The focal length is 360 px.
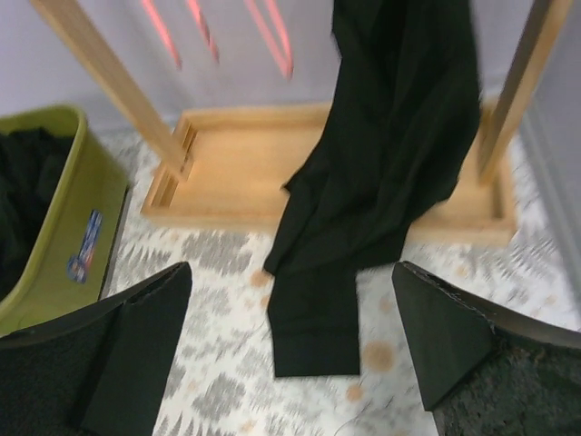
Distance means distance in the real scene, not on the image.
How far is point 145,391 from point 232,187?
0.56m

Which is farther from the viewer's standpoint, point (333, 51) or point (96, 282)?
point (333, 51)

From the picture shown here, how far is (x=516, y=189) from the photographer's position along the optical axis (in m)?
0.53

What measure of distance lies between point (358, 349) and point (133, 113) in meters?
0.47

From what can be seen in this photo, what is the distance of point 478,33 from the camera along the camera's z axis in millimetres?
590

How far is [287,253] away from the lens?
50.2cm

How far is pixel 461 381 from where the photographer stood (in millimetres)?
90

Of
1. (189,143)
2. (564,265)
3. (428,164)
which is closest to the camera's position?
(428,164)

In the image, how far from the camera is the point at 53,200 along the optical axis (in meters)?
0.49

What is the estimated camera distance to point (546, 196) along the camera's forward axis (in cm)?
52.0

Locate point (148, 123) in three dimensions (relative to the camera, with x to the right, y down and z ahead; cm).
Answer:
(-23.1, -15.6, 56.2)

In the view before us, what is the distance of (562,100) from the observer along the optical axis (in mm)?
532

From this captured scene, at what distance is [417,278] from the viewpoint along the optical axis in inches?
4.77

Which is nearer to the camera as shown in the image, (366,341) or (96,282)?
(366,341)

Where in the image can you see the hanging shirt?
[390,154]

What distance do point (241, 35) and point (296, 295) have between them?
45.0 cm

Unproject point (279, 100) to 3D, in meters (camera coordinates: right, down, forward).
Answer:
(-0.031, -0.254, 0.739)

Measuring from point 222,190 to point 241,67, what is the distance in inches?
9.33
